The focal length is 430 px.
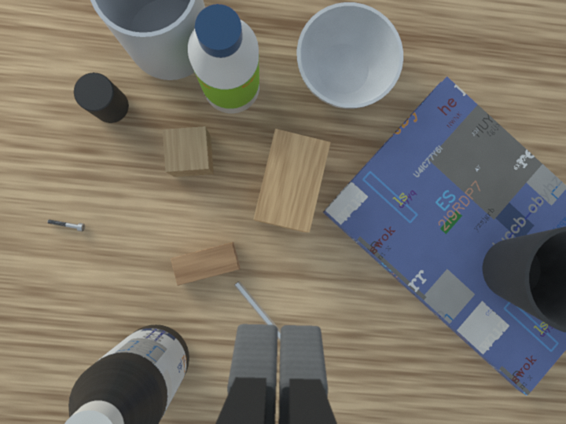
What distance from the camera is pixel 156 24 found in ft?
1.248

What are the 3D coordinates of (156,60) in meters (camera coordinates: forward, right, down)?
(0.340, -0.101, -0.121)

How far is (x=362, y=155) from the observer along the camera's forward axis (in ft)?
1.273

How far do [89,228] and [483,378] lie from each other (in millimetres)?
376

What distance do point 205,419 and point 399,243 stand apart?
0.751 feet

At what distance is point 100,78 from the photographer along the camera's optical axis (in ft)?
1.117

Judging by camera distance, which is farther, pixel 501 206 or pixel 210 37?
pixel 501 206

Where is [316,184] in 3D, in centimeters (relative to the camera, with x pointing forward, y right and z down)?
(33.2, 2.6, -2.2)

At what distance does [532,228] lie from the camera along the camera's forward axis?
0.378 metres

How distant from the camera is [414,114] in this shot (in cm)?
37.8

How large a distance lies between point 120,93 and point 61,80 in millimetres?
65

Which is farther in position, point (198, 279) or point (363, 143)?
point (363, 143)

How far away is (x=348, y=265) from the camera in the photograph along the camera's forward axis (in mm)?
383

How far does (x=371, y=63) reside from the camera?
1.266ft

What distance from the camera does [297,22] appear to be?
39.1cm

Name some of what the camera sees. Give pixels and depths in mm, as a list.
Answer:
- cube (188, 151): 346 mm
- block (292, 180): 331 mm
- cup (544, 274): 368 mm
- bottle (131, 380): 264 mm
- bowl (350, 55): 387 mm

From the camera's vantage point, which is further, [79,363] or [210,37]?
[79,363]

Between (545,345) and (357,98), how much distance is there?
273 millimetres
